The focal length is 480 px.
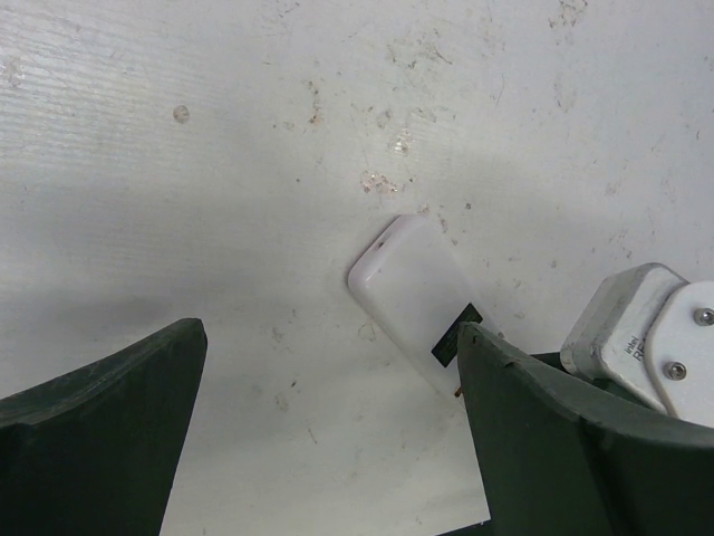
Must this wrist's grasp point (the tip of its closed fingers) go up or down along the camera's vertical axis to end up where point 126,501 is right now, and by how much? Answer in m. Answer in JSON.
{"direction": "down", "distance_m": 0.029}

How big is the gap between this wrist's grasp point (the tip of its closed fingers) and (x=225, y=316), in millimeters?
90

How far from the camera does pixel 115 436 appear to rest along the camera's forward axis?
0.300ft

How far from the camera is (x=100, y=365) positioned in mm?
101

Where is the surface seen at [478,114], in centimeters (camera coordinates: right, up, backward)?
(6.9, 8.8, -27.8)

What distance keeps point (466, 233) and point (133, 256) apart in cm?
18.5

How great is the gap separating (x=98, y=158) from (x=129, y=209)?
0.022 meters

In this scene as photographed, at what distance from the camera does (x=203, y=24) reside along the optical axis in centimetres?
19.5

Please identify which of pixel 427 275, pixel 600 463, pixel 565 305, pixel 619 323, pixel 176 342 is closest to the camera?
pixel 600 463

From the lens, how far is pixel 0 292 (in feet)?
0.576

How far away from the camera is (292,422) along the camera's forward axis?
25.2 centimetres

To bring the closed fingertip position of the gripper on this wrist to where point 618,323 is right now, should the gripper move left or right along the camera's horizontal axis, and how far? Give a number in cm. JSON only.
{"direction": "right", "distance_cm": 8.8}

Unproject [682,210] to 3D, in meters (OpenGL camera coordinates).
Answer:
(0.277, 0.049, -0.413)

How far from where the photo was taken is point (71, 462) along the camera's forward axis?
0.253 feet

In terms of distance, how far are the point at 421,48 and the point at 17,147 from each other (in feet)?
0.619

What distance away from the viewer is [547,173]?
0.318 meters

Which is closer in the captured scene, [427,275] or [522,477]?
[522,477]

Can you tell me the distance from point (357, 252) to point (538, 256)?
143 mm

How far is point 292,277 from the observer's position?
23.7 cm

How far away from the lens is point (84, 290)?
0.190 m

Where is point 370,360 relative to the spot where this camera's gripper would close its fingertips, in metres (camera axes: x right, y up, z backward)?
(0.016, -0.033, -0.122)

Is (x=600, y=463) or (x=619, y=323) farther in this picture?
(x=619, y=323)

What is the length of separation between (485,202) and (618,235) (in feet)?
0.478

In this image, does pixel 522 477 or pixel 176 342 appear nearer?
pixel 522 477

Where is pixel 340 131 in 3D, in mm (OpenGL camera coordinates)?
(-8, 66, -236)

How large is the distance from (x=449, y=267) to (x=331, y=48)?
0.128 m

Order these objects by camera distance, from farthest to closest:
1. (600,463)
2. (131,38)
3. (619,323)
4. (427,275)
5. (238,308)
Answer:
(427,275)
(238,308)
(131,38)
(619,323)
(600,463)
